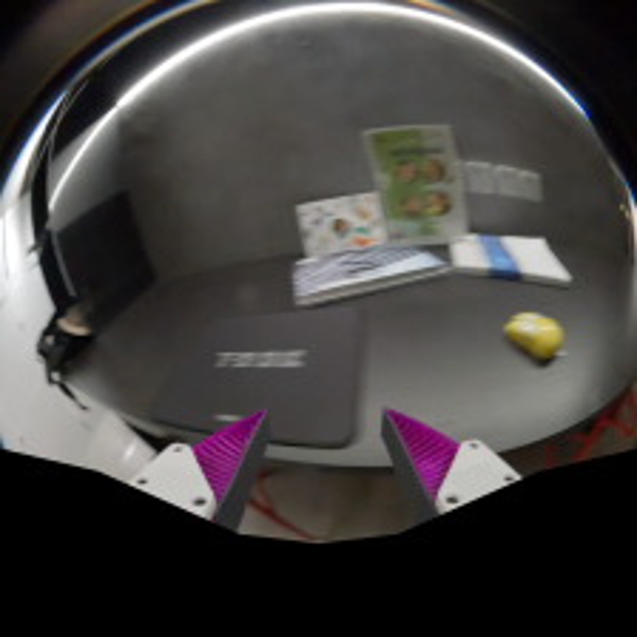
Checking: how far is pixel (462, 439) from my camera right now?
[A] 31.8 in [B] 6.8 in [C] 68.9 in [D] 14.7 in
B

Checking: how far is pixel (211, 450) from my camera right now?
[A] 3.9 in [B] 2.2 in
A

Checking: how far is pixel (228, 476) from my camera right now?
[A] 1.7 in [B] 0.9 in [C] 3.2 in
C

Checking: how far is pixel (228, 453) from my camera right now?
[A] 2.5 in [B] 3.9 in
B

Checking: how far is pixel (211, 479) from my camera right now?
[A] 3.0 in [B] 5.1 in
A

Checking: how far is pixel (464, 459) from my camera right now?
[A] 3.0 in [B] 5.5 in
A

